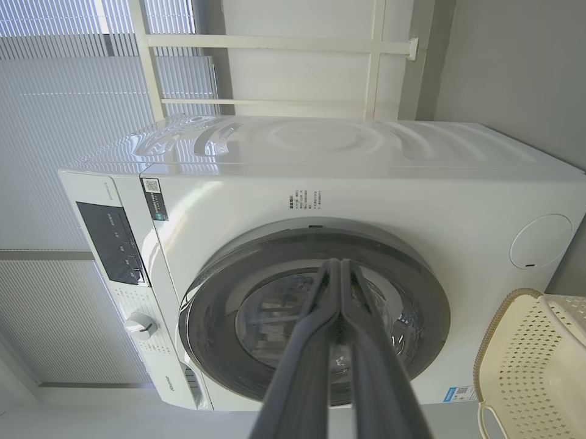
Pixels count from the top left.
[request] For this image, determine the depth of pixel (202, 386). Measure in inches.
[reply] Its depth is about 26.2in.
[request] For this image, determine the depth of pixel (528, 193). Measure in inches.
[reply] Its depth is about 15.5in.
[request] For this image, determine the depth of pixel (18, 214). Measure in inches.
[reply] Its depth is about 56.2in.
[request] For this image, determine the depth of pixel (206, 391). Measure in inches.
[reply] Its depth is about 26.5in.
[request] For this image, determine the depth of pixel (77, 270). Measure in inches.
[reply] Its depth is about 60.9in.
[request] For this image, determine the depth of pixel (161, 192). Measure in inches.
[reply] Its depth is about 17.4in.
